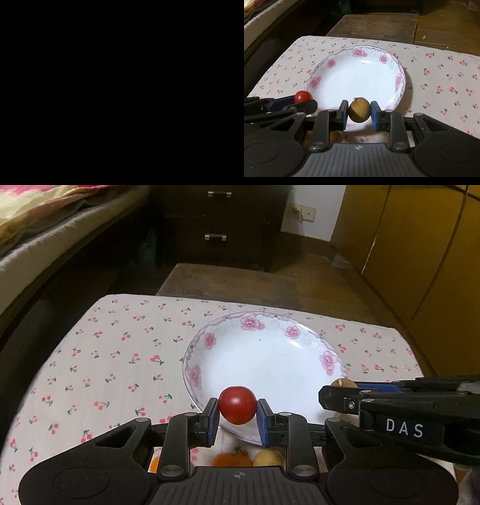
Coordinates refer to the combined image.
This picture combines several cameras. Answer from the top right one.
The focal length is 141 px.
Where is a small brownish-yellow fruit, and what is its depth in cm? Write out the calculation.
Pixel: (359, 109)
Edge pixels: (359, 97), (359, 123)
Span in pixels = 123 − 97 = 26 px
Real span ≈ 2.5 cm
Distance = focal length × real span ÷ span in pixels = 141 × 2.5 ÷ 26 = 13.6 cm
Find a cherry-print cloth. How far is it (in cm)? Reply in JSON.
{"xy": [451, 83], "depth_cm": 23.1}
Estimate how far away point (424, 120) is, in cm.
8.1
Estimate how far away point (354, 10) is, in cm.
102.0
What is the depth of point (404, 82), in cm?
22.2
